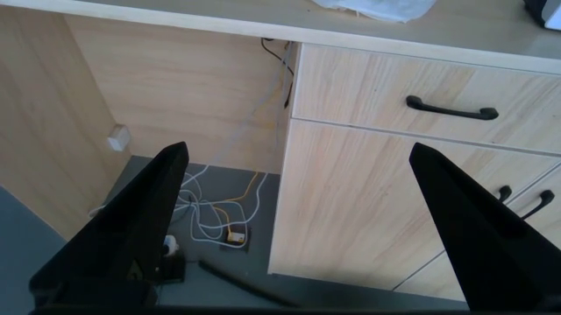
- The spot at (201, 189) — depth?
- About 1.289 m
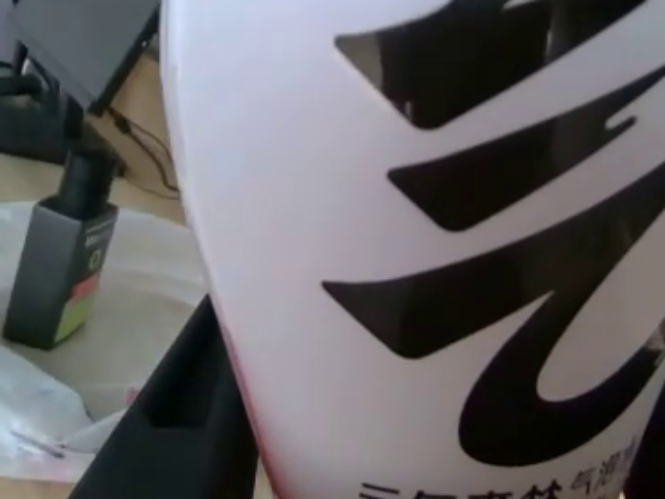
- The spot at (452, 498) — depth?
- About 0.071 m
